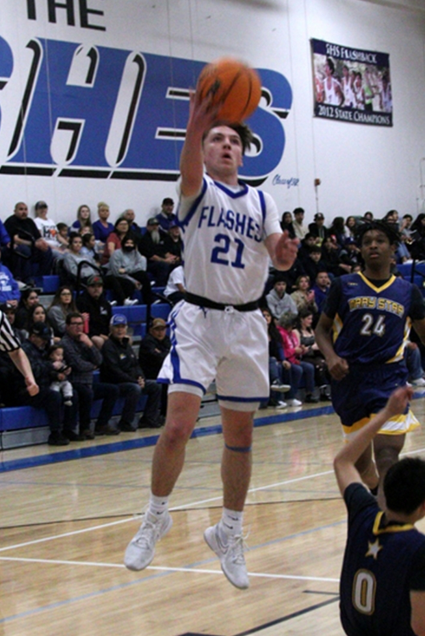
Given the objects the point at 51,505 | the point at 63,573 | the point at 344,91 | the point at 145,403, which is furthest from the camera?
the point at 344,91

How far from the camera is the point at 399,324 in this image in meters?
5.89

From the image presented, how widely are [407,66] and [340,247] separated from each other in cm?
717

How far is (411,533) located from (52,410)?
865 centimetres

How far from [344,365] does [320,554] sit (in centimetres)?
114

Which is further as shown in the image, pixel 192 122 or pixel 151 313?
pixel 151 313

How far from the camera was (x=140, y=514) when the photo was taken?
25.5 feet

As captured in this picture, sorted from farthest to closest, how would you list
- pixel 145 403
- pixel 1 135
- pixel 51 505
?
pixel 1 135 > pixel 145 403 > pixel 51 505

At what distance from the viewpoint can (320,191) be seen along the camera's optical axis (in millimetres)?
22123

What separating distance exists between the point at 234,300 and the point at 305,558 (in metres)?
1.90

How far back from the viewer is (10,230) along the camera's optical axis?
1555 cm

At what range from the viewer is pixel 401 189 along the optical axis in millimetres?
24383

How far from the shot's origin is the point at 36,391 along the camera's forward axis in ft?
23.8

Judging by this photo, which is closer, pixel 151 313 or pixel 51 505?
pixel 51 505

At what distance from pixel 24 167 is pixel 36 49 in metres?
1.92

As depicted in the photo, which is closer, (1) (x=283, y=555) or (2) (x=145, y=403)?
(1) (x=283, y=555)

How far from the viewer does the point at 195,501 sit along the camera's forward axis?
323 inches

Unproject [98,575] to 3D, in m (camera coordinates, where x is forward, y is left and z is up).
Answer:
(5.88, 0.61, -1.39)

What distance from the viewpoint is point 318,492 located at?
8.26 meters

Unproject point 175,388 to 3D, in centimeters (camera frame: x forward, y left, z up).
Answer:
(465, 16, -30)

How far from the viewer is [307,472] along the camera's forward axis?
9.42 metres

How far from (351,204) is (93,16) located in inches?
293

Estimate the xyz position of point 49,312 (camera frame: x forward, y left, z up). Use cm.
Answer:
(1339, 202, 7)
